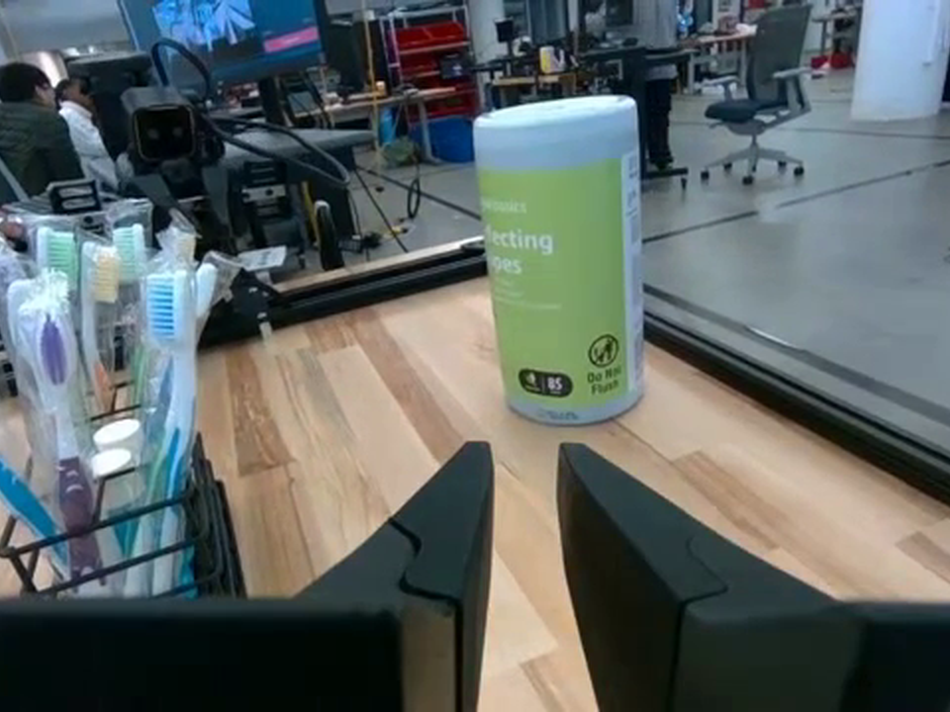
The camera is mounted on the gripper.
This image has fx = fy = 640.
The Euclidean distance from the gripper fingertips to the toothbrush at [99, 266] is 0.291 metres.
